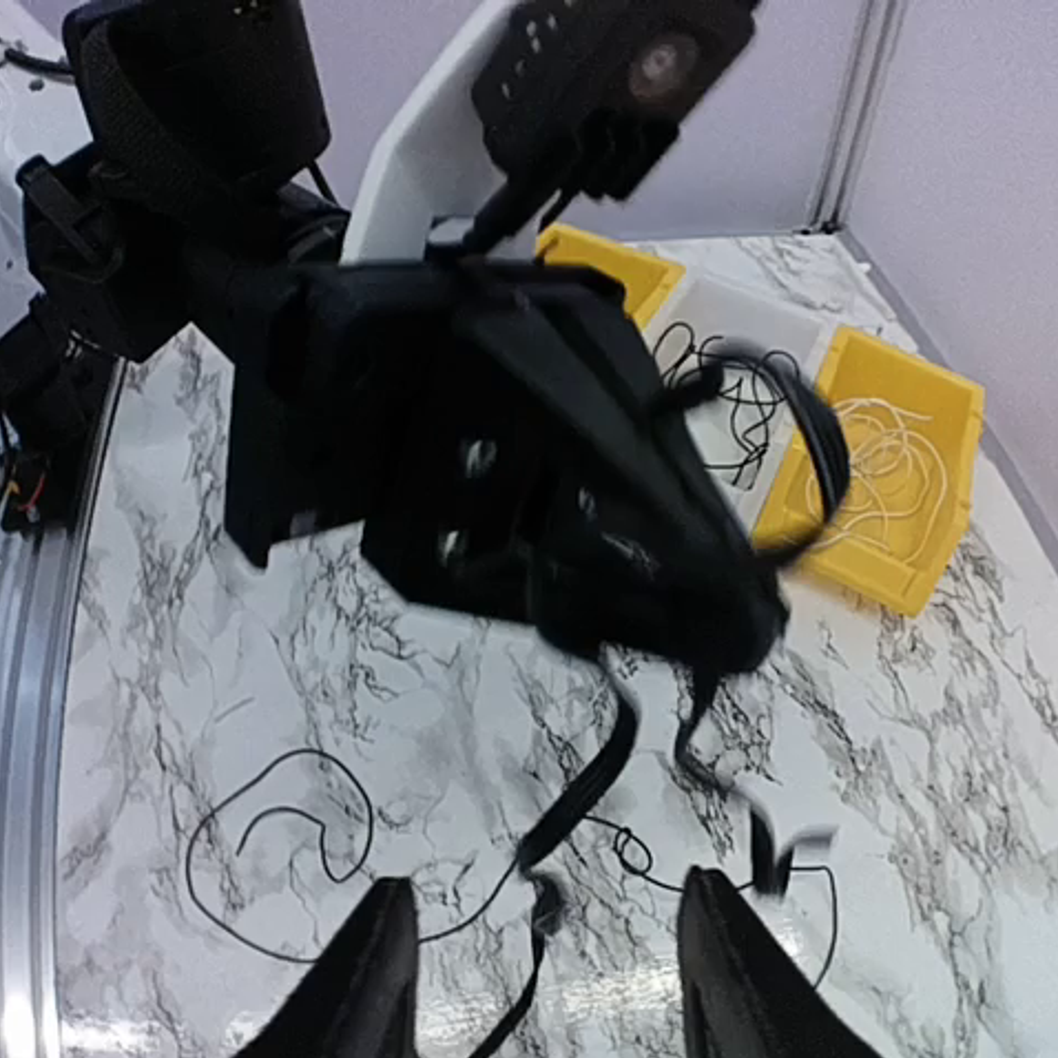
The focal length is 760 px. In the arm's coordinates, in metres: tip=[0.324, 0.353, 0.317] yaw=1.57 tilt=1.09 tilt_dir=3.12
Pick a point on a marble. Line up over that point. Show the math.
Marble: pixel (1021, 924)
Spot straight below the gripper: (525, 988)
Error right in the picture ≈ 0.289 m
Error up in the picture ≈ 0.002 m
Picture right, in the arm's axes = (cos(yaw), sin(yaw)) = (cos(1.57), sin(1.57)) = (0.001, 1.000)
Picture up, in the arm's axes = (-sin(yaw), cos(yaw)) = (-1.000, 0.001)
Move = error right × picture right + error up × picture up = 0.289 × (0.001, 1.000) + 0.002 × (-1.000, 0.001) = (-0.002, 0.289) m
Goal = tip + move = (0.324, 0.353) + (-0.002, 0.289) = (0.322, 0.642) m
Distance to move = √((-0.002)² + 0.289²) = 0.289 m
Already lined up (within 0.02 m)? 0.289 ≥ 0.02, so no
